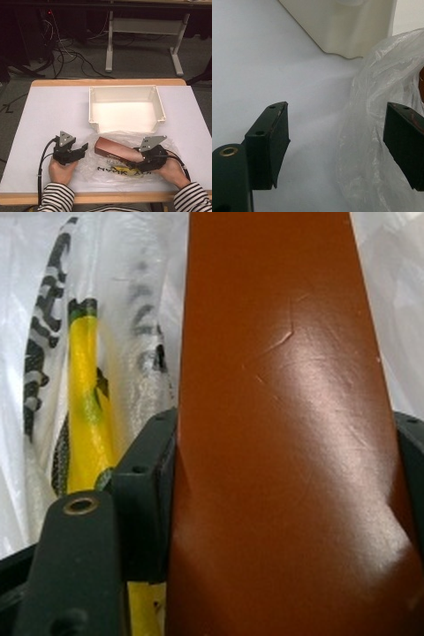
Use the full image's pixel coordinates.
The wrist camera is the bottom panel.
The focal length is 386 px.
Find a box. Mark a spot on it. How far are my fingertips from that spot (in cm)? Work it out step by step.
Where the fingertips would meet: at (278, 446), depth ≈ 11.2 cm
Box: at (285, 389), depth ≈ 9.1 cm
Forward = object depth − fingertip depth = 9.1 − 11.2 = -2.1 cm
Right of the fingertips ≈ 0.0 cm
Down from the fingertips ≈ -1.5 cm
Distance = √(forward² + right² + down²) = √((-2.1)² + 0.0² + (-1.5)²) = 2.6 cm
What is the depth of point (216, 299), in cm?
10.4
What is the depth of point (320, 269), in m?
0.11
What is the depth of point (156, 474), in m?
0.07
